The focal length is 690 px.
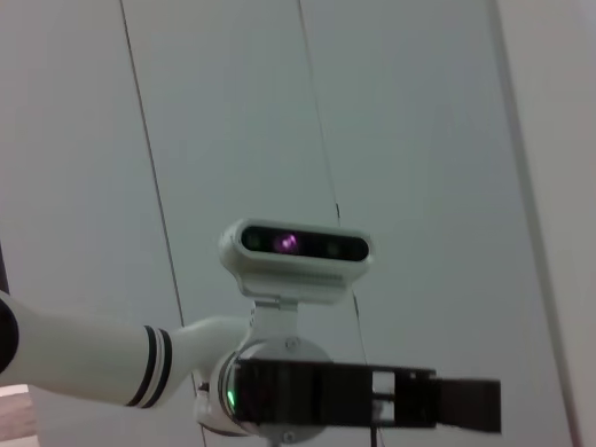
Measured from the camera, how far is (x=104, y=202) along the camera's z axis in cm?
144.1

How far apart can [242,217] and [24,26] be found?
611mm

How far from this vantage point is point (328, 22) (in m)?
1.421

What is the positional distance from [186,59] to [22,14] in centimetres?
36.3

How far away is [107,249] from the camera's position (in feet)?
4.704

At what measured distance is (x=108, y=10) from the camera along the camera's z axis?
57.61 inches

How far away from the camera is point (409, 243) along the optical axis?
1369 mm

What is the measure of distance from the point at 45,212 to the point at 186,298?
34.6 cm

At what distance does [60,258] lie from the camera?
1.442 m

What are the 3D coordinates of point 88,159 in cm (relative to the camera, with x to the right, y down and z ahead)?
(-43.3, -13.2, 144.9)

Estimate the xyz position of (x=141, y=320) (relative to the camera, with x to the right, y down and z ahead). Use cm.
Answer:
(-31.9, 19.8, 141.6)

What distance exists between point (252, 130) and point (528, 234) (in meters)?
0.585

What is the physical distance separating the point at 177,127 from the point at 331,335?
1.737 feet

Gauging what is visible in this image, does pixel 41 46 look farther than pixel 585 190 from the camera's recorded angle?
Yes

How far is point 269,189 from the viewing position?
4.629 feet

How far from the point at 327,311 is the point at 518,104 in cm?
53.7

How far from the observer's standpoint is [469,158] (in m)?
1.362

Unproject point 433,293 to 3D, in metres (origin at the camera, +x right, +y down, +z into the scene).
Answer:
(0.266, 0.138, 1.355)

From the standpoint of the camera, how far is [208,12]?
1.446m
